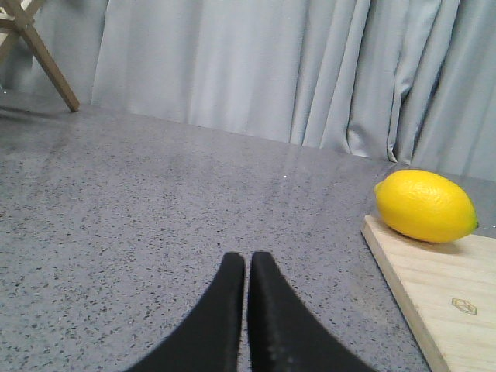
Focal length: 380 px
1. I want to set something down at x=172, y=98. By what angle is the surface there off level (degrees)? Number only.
89
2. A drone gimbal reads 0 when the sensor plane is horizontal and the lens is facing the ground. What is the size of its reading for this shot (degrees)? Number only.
69
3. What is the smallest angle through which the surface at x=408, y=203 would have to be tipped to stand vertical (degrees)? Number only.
13
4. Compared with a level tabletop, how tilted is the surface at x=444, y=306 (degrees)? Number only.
0
